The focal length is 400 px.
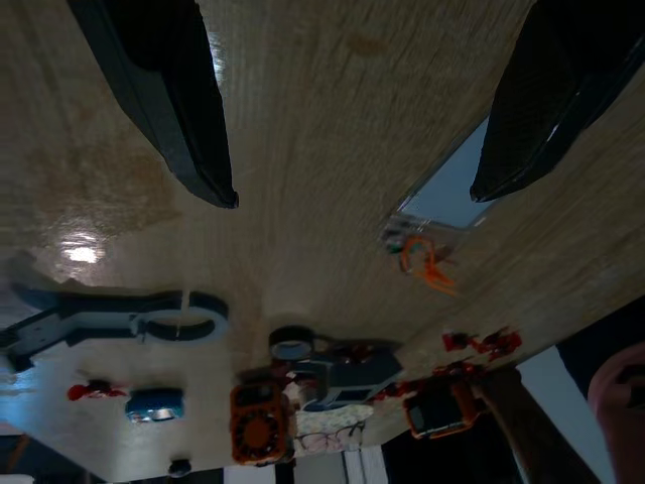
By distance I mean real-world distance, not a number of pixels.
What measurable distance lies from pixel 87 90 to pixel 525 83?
148 millimetres

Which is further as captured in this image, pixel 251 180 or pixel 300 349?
pixel 300 349

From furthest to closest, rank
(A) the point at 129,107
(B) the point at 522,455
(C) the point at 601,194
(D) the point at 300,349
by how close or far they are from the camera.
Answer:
1. (B) the point at 522,455
2. (D) the point at 300,349
3. (C) the point at 601,194
4. (A) the point at 129,107

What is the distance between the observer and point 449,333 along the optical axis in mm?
432

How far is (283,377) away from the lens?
46.4 cm

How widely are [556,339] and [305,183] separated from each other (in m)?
0.470

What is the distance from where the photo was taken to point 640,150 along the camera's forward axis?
22.2cm

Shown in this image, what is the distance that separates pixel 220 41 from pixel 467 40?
0.306ft

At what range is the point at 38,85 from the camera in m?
0.143

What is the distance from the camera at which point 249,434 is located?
0.435 meters

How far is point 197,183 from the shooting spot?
0.086m

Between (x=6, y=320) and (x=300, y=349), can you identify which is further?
(x=300, y=349)

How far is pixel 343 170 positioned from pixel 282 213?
0.145 ft

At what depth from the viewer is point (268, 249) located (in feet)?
0.831

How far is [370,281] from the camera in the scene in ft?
1.004

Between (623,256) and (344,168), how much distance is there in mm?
286

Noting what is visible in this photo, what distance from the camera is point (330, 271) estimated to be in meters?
0.286

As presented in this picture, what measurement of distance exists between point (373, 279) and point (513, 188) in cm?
21.7

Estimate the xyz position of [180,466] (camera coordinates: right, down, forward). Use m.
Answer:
(-0.298, 0.456, 0.830)

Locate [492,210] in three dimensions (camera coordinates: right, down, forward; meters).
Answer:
(0.107, -0.025, 0.249)

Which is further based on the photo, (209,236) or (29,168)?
(209,236)

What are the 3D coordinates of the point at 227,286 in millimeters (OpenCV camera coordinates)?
(-68, 27, 284)

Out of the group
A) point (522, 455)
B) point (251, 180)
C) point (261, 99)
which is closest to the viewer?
point (261, 99)
